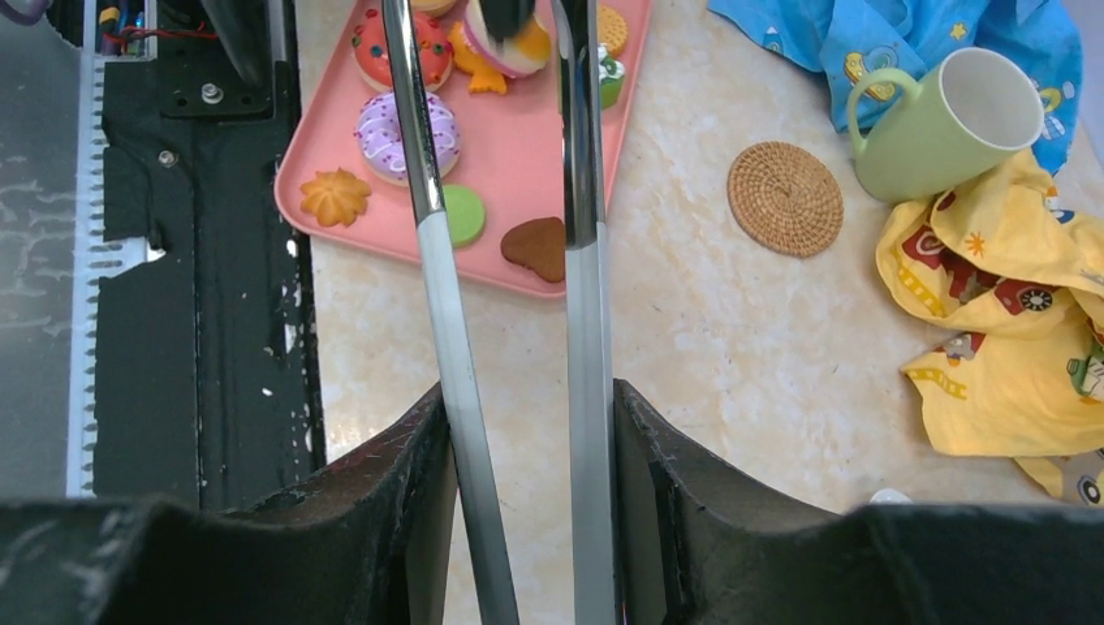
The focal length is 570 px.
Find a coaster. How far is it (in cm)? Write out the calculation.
Pixel: (784, 199)
Edge pixels: (739, 153), (829, 243)
Size in pixels = sqrt((829 - 739)^2 + (243 - 153)^2) = 127 px
Physical size ≈ 10.1 cm
Depth = focal length * physical size / size in pixels = 570 * 10.1 / 127 = 45.3 cm
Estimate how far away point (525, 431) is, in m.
0.37
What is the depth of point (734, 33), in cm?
48.9
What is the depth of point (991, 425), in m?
0.41
